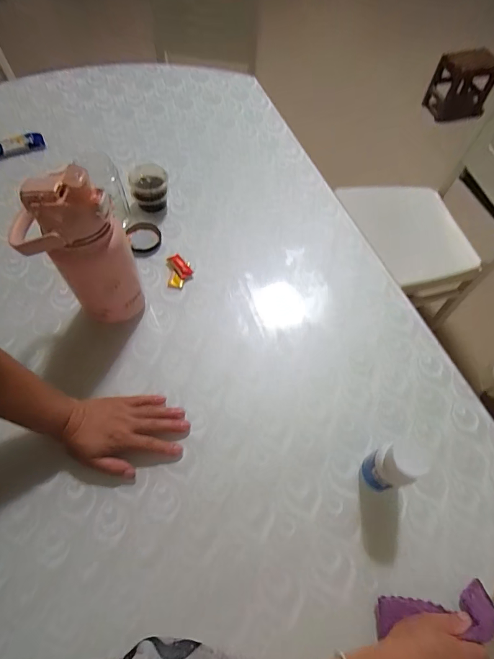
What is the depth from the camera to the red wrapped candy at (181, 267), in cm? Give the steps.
Edges: (168, 256), (192, 277)
Real size parallel to the image plane: about 5.5 cm
Apparent size = sqrt((192 - 168)^2 + (277 - 256)^2) = 32 px
Focal length: about 350 px
Distance from the camera = focal length * real size / apparent size = 350 * 5.5 / 32 = 60.2 cm
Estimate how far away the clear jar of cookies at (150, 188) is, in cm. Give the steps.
Edges: (149, 163), (149, 212)
Real size parallel to the image plane: about 9.5 cm
Apparent size = 212 - 163 = 49 px
Distance from the camera = focal length * real size / apparent size = 350 * 9.5 / 49 = 67.9 cm
